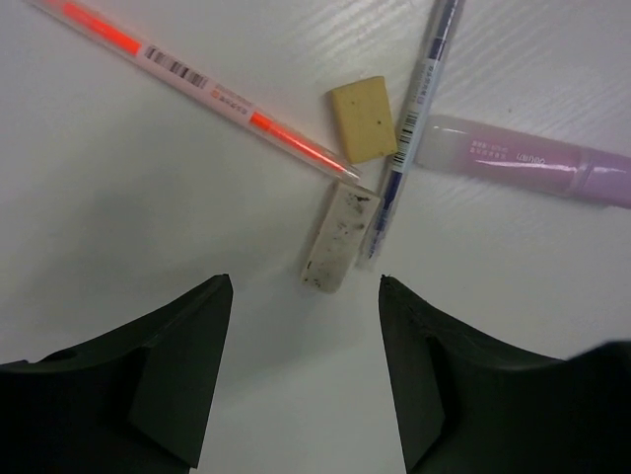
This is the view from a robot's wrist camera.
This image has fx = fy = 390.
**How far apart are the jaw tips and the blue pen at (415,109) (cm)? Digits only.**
9.2

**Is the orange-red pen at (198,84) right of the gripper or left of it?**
left

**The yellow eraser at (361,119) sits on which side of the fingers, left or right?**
right

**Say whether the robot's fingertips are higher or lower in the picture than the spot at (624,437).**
higher

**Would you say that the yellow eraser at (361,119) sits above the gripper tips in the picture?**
yes

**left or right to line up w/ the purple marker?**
right

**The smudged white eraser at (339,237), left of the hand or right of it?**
right

